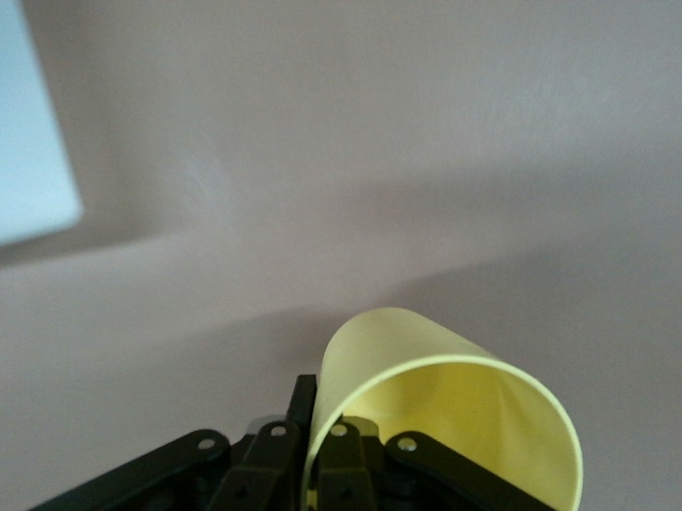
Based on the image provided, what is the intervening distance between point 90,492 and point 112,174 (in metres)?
0.191

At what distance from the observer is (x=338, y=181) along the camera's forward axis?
24.3 cm

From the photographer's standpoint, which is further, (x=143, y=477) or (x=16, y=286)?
(x=16, y=286)

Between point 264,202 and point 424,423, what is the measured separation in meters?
0.148

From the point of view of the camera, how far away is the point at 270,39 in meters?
0.228

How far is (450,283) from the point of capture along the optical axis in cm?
25.7

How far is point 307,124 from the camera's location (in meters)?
0.237

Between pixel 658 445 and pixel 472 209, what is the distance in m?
0.214

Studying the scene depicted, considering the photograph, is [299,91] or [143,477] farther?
[299,91]

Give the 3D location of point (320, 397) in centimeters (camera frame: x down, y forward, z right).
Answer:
(4.7, 14.2, -0.8)

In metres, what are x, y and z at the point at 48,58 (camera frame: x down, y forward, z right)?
(-0.110, 0.223, -0.161)

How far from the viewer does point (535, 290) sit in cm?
26.0

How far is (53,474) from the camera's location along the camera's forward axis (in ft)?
0.861

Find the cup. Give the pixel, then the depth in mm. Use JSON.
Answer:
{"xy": [448, 405], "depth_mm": 187}

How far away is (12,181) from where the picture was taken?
23.3 cm

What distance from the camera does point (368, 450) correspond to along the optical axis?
0.116m

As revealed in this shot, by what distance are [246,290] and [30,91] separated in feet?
0.529
